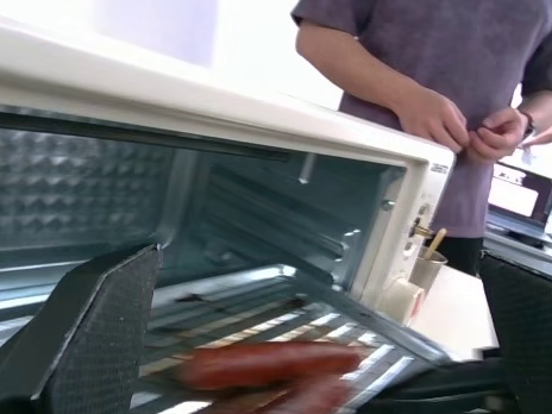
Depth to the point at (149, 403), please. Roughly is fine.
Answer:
203 millimeters
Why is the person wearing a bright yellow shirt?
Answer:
The person's shirt is actually a muted purple-grey, not bright yellow.
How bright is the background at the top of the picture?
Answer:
Very bright, overexposed
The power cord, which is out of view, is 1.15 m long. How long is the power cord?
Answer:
1.15 m
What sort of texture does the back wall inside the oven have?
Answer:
A grid of raised bumps
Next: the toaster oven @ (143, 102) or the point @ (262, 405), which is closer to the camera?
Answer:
The toaster oven
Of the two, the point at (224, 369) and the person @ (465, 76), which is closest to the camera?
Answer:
The point at (224, 369)
